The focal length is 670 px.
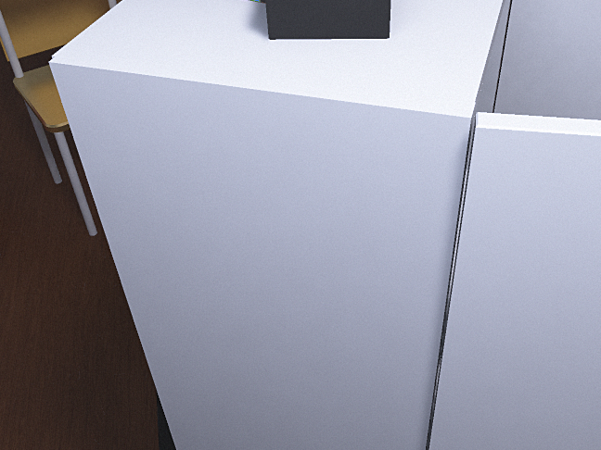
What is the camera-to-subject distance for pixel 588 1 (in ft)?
1.83

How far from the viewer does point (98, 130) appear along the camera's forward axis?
1.433ft

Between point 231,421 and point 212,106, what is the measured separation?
1.142 feet

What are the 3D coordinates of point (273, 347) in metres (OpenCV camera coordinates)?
(-0.022, 0.097, 0.531)

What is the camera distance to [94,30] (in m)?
0.45

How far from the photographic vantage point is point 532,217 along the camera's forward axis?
0.37 m

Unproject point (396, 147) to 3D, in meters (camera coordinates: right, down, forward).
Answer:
(0.053, -0.043, 0.370)

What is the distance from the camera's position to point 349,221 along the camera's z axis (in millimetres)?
417

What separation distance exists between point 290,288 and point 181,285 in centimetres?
9.4

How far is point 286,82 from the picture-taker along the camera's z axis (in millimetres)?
380

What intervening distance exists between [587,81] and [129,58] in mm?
412

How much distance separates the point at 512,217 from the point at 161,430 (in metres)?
0.79

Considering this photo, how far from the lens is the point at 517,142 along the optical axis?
1.115 feet

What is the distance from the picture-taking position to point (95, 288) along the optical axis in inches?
86.20

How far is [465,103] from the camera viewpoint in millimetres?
354

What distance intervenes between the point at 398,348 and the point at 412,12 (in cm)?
23.3

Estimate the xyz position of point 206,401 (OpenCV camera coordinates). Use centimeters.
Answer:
(-8.7, 16.3, 62.1)
